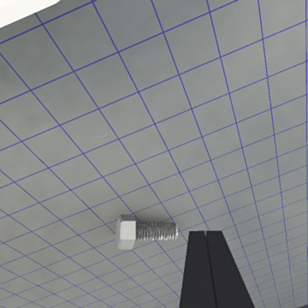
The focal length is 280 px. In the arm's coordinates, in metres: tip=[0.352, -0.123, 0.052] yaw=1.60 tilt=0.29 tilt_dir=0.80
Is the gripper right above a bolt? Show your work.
Bolt: pixel (142, 231)
Where the gripper would land: (180, 160)
Offset right in the picture ≈ -0.029 m
Offset up in the picture ≈ -0.044 m
Picture right, in the arm's axes = (cos(yaw), sin(yaw)) = (cos(1.60), sin(1.60)) = (-0.029, 1.000)
Picture up, in the arm's axes = (-sin(yaw), cos(yaw)) = (-1.000, -0.029)
Move = offset right * picture right + offset up * picture up = -0.029 * (-0.029, 1.000) + (-0.044) * (-1.000, -0.029) = (0.045, -0.028) m
Target = tip + move = (0.352, -0.123) + (0.045, -0.028) = (0.397, -0.151) m
Distance to move = sqrt(0.045^2 + (-0.028)^2) = 0.053 m
Lined up (within 0.02 m)? 0.053 >= 0.02, so no
